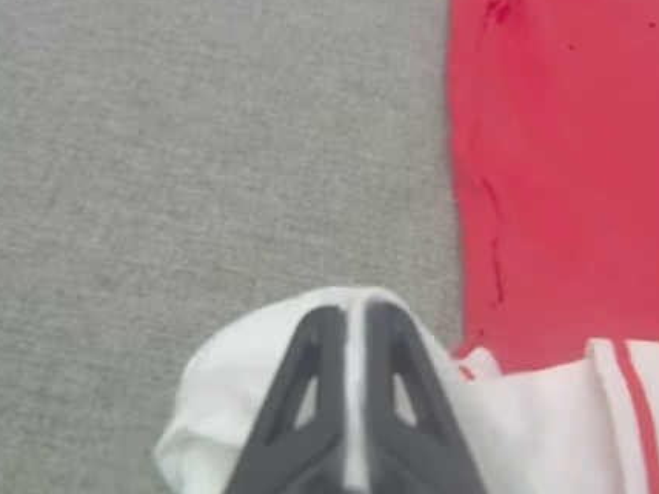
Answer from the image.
Question: In this image, which is closer: the surface at (273, 491) or the surface at (162, 322)?
A) the surface at (162, 322) B) the surface at (273, 491)
Answer: B) the surface at (273, 491)

Question: Is the surface at (448, 297) farther from the camera than the surface at (20, 388)?
A) Yes B) No
Answer: A) Yes

Question: Camera-to-surface at (10, 254) range?
A) 18.5 cm B) 8.7 cm
Answer: A) 18.5 cm

Question: Does the surface at (628, 3) or the surface at (23, 307) sit farther from the camera?
A) the surface at (23, 307) B) the surface at (628, 3)
Answer: B) the surface at (628, 3)

Question: Could you work out the distance between the surface at (23, 307) and the surface at (162, 322)?
A) 3.1 cm B) 1.8 cm C) 5.4 cm
Answer: A) 3.1 cm

